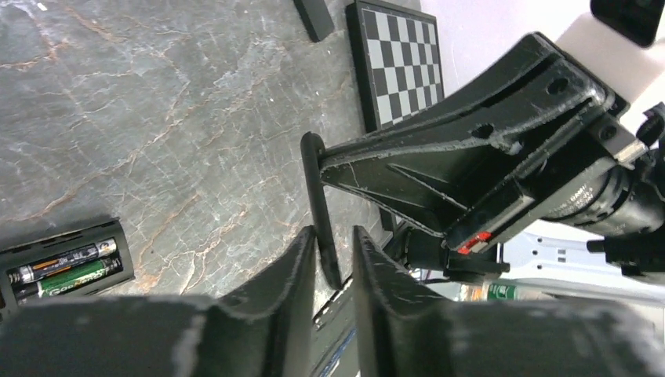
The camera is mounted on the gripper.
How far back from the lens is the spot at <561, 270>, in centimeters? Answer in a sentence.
From where the picture was taken, the spot at <561, 270> is about 41.7 cm away.

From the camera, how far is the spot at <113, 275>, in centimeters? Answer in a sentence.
The spot at <113, 275> appears at a camera distance of 19.2 cm.

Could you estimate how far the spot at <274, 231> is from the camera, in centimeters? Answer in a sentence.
The distance between the lens and the spot at <274, 231> is 31.3 cm.

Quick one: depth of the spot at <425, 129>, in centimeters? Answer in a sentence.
Looking through the camera, the spot at <425, 129> is about 16.2 cm away.

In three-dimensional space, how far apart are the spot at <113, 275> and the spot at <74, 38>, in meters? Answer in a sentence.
The segment joining the spot at <113, 275> and the spot at <74, 38> has a length of 0.135 m.

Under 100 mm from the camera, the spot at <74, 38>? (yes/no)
No.

